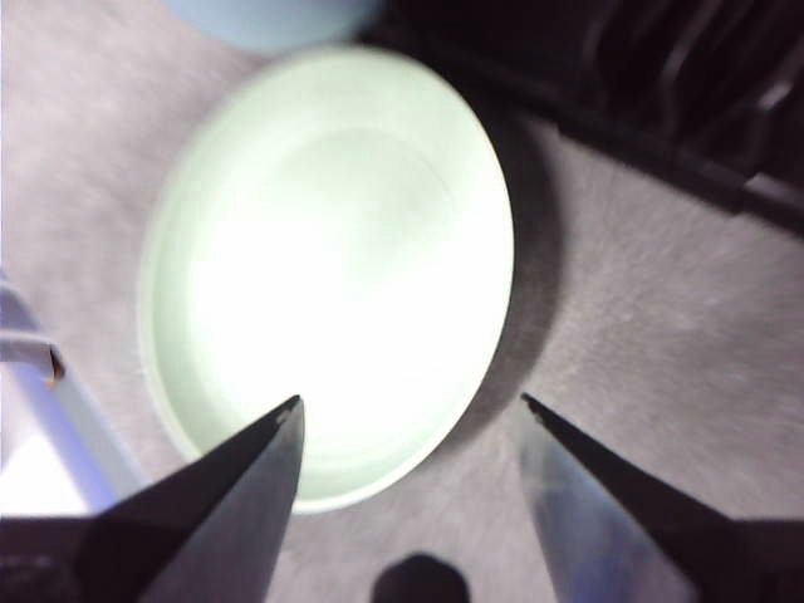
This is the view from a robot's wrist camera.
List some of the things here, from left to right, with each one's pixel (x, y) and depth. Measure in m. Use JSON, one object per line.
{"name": "light green plate", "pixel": [338, 235], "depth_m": 0.277}
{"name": "black dish rack", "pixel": [704, 97], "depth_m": 0.167}

